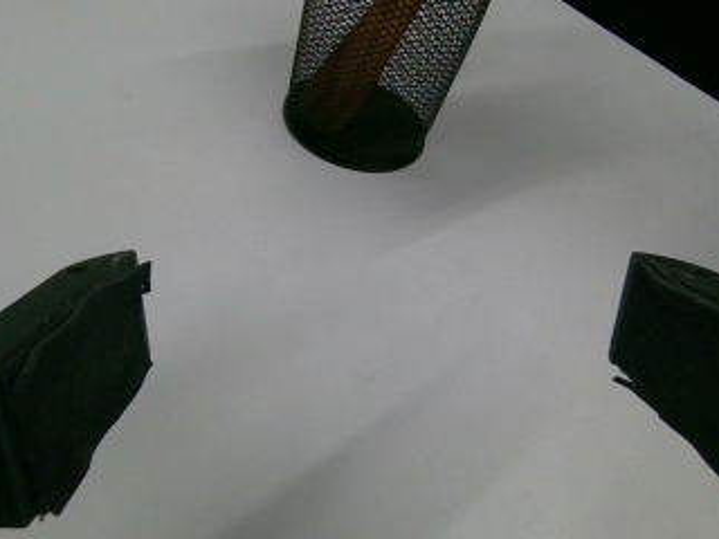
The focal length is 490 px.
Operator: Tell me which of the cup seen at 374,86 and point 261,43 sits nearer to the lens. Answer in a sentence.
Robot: Of the cup seen at 374,86 and point 261,43, the shallower in depth is the cup seen at 374,86.
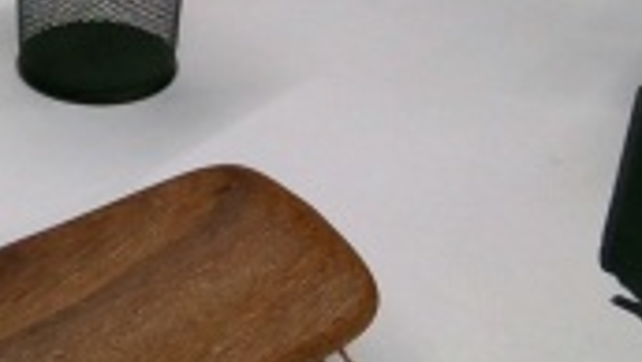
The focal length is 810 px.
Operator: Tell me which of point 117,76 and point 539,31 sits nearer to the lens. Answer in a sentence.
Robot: Of point 117,76 and point 539,31, the shallower in depth is point 117,76.
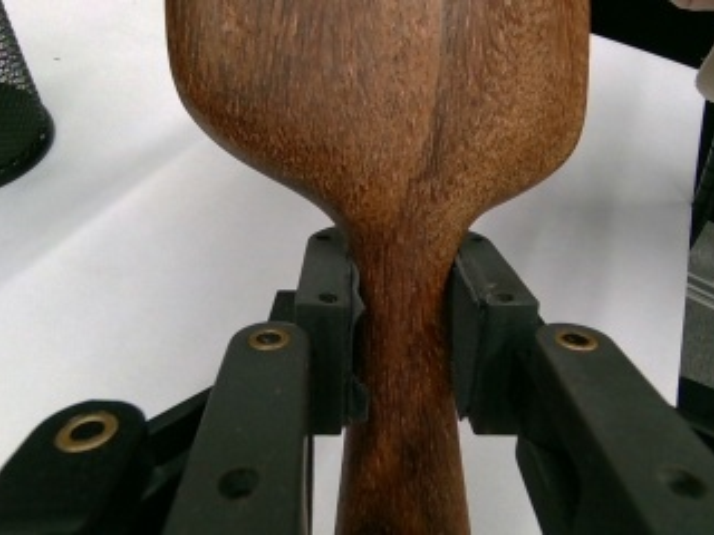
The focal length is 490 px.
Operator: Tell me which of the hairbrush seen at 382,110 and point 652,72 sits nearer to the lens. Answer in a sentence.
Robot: Of the hairbrush seen at 382,110 and point 652,72, the shallower in depth is the hairbrush seen at 382,110.
